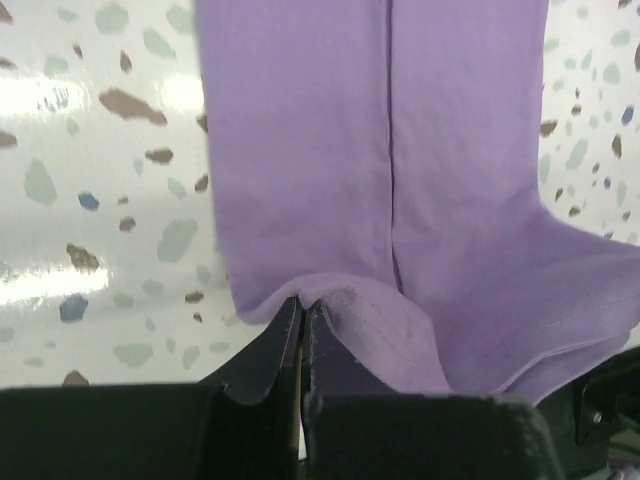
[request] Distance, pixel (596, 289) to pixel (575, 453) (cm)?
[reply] Around 27.9 cm.
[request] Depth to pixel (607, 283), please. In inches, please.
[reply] Depth: 7.3 in.
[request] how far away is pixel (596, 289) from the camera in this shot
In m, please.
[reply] 0.186 m.
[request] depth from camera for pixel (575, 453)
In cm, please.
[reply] It's about 37.0 cm away.
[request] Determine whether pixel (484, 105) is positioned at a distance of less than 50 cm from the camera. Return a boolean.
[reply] True
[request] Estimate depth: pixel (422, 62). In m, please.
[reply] I'd say 0.239 m.
